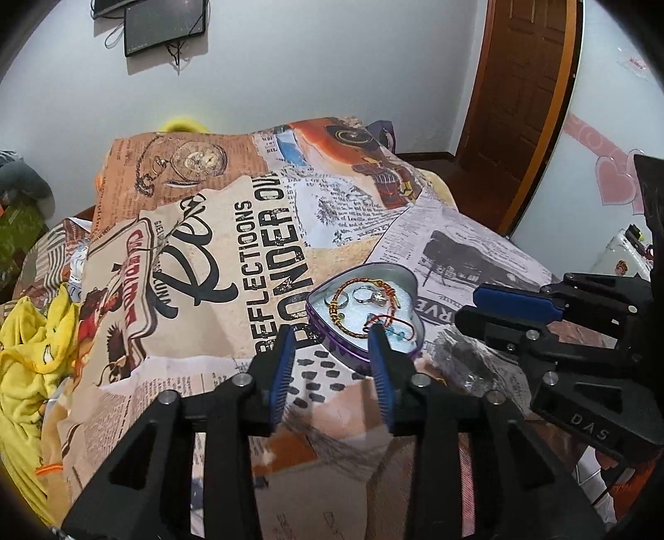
Point to the purple heart-shaped tin.

(408, 284)

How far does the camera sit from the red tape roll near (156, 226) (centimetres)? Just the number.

not in this picture

distance from camera to the newspaper-print bedspread near (199, 257) (centimetres)? Just the number.

25.7

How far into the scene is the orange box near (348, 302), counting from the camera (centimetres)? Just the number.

not in view

